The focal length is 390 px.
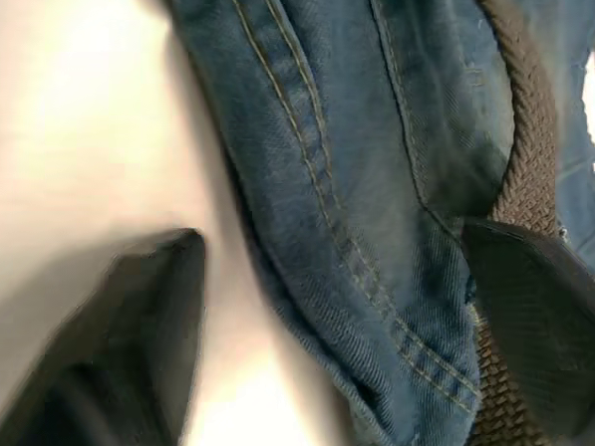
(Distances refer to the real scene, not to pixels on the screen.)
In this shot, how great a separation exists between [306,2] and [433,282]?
0.098 m

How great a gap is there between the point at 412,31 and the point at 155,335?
0.454 feet

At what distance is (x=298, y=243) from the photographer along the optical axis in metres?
0.102

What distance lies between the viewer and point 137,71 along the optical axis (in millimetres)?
92

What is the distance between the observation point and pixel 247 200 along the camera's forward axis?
0.112 meters

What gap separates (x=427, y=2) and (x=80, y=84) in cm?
12.3

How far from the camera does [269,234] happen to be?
98 millimetres

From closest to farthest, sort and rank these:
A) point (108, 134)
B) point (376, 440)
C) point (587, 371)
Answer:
point (587, 371) → point (108, 134) → point (376, 440)

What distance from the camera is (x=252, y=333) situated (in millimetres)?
109

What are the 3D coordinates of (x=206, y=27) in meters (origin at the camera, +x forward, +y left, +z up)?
(0.095, 0.022, 0.048)

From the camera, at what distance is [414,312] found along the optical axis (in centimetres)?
13.0

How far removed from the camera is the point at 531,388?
75mm

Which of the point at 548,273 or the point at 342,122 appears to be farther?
the point at 342,122

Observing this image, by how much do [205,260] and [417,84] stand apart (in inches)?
4.21

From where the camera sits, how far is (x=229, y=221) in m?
0.108

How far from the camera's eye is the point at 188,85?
0.101 meters

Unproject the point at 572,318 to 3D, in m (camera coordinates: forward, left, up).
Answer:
(0.064, -0.046, -0.016)

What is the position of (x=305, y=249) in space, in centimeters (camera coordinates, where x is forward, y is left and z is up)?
(10.3, -0.2, -0.7)

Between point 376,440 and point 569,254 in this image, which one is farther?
point 376,440

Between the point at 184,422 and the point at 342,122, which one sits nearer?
the point at 184,422

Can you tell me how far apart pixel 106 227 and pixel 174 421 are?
0.045 m

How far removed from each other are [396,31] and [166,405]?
0.139 meters

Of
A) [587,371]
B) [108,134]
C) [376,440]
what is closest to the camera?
[587,371]
